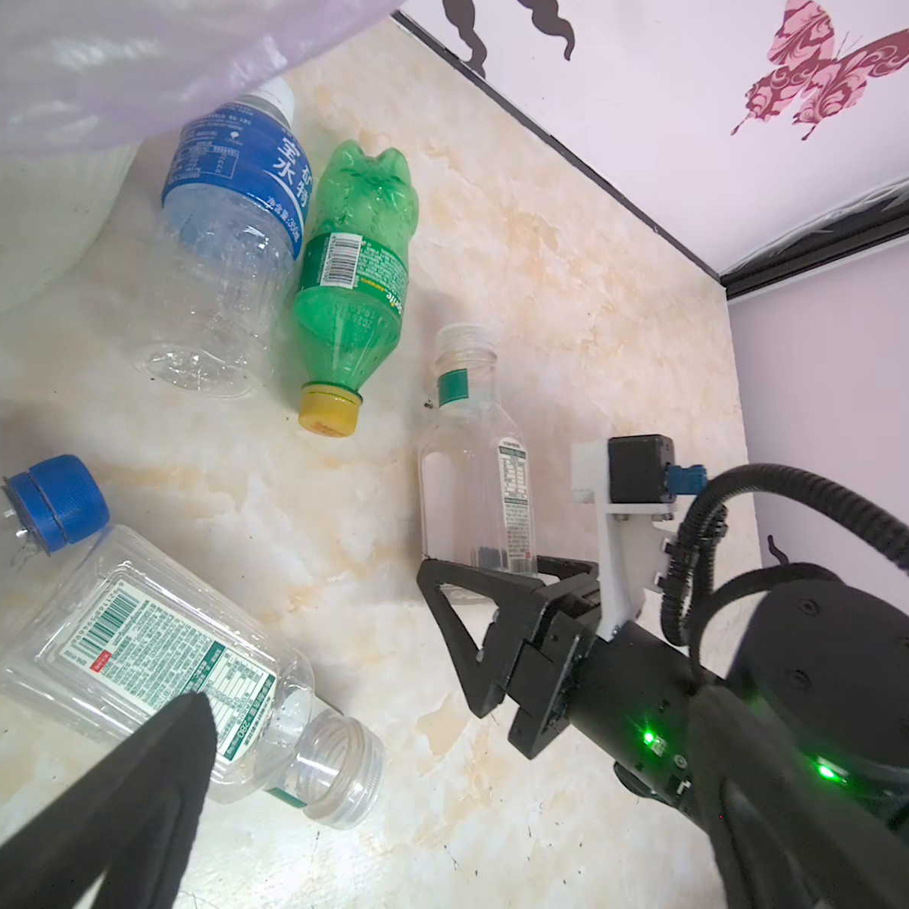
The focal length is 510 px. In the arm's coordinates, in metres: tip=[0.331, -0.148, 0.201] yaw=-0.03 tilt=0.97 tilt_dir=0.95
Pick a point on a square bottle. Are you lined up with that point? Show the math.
Square bottle: pixel (154, 654)
Spot straight below the gripper: (224, 661)
Error right in the picture ~ -0.024 m
Error up in the picture ~ 0.004 m
Picture right, in the arm's axes = (cos(yaw), sin(yaw)) = (cos(-0.03), sin(-0.03)) = (1.000, -0.030)
Picture up, in the arm's axes = (-sin(yaw), cos(yaw)) = (0.030, 1.000)
Move = error right * picture right + error up * picture up = -0.024 * (1.000, -0.030) + 0.004 * (0.030, 1.000) = (-0.024, 0.005) m
Target = tip + move = (0.331, -0.148) + (-0.024, 0.005) = (0.307, -0.143) m
Distance to move = sqrt((-0.024)**2 + 0.005**2) = 0.025 m
Lined up (within 0.02 m)? 0.025 >= 0.02, so no
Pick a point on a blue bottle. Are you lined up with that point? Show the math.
Blue bottle: pixel (223, 237)
Spot straight below the gripper: (224, 661)
Error right in the picture ~ -0.019 m
Error up in the picture ~ 0.165 m
Picture right, in the arm's axes = (cos(yaw), sin(yaw)) = (cos(-0.03), sin(-0.03)) = (1.000, -0.030)
Picture up, in the arm's axes = (-sin(yaw), cos(yaw)) = (0.030, 1.000)
Move = error right * picture right + error up * picture up = -0.019 * (1.000, -0.030) + 0.165 * (0.030, 1.000) = (-0.014, 0.166) m
Target = tip + move = (0.331, -0.148) + (-0.014, 0.166) = (0.317, 0.018) m
Distance to move = sqrt((-0.014)**2 + 0.166**2) = 0.167 m
Lined up (within 0.02 m)? 0.167 >= 0.02, so no
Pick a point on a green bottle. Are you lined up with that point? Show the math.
Green bottle: pixel (352, 268)
Spot straight below the gripper: (224, 661)
Error right in the picture ~ 0.042 m
Error up in the picture ~ 0.172 m
Picture right, in the arm's axes = (cos(yaw), sin(yaw)) = (cos(-0.03), sin(-0.03)) = (1.000, -0.030)
Picture up, in the arm's axes = (-sin(yaw), cos(yaw)) = (0.030, 1.000)
Move = error right * picture right + error up * picture up = 0.042 * (1.000, -0.030) + 0.172 * (0.030, 1.000) = (0.047, 0.171) m
Target = tip + move = (0.331, -0.148) + (0.047, 0.171) = (0.378, 0.023) m
Distance to move = sqrt(0.047**2 + 0.171**2) = 0.177 m
Lined up (within 0.02 m)? 0.177 >= 0.02, so no
